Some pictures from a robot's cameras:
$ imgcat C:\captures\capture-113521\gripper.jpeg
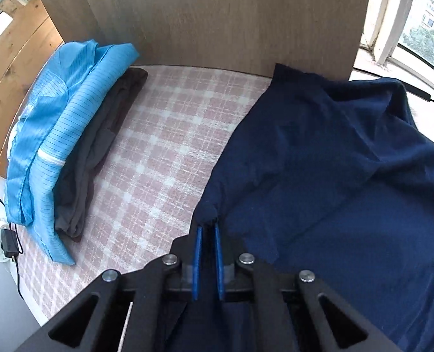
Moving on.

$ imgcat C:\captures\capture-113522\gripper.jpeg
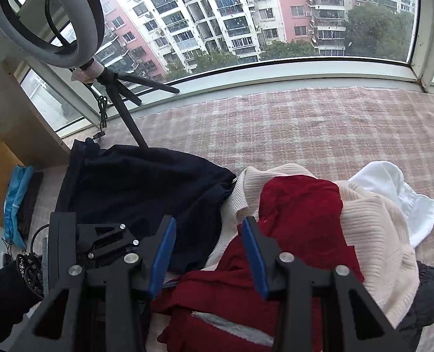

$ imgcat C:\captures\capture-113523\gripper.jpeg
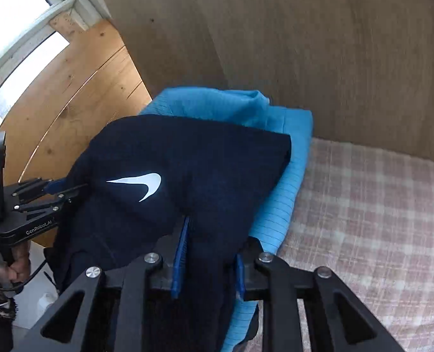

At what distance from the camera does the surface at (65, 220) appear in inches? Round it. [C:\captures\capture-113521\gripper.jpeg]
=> Approx. 8 in.
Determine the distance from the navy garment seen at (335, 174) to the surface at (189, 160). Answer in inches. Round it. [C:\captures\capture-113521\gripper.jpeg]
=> Approx. 7 in.
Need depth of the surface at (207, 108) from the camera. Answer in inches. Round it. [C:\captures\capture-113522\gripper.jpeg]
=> Approx. 16 in.
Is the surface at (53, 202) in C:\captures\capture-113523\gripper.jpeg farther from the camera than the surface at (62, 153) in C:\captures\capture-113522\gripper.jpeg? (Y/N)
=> N.
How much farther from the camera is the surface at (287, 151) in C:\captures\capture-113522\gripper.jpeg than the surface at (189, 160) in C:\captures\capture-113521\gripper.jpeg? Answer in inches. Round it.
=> 2 in.
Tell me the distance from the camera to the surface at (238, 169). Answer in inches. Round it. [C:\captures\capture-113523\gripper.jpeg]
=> Approx. 5 in.
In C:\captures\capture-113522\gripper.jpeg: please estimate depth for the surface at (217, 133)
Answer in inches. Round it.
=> Approx. 14 in.
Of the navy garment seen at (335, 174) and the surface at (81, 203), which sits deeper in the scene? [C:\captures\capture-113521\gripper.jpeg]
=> The surface at (81, 203).
